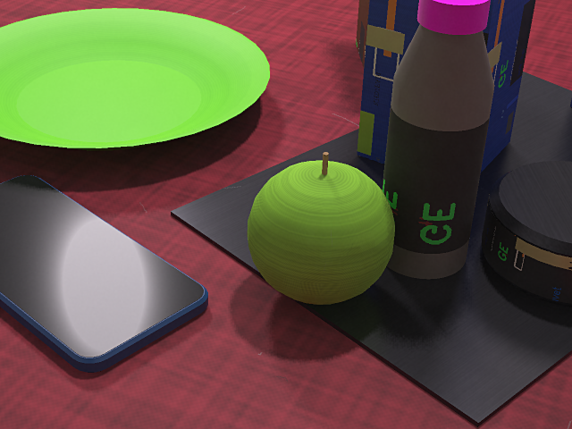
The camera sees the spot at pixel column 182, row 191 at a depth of 0.529 m.
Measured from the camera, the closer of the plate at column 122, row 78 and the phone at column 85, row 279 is the phone.
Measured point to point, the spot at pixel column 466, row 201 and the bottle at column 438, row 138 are 0.040 m apart.
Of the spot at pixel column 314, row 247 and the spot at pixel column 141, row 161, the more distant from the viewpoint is the spot at pixel column 141, row 161.
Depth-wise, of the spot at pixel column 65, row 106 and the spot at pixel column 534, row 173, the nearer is the spot at pixel column 534, row 173.
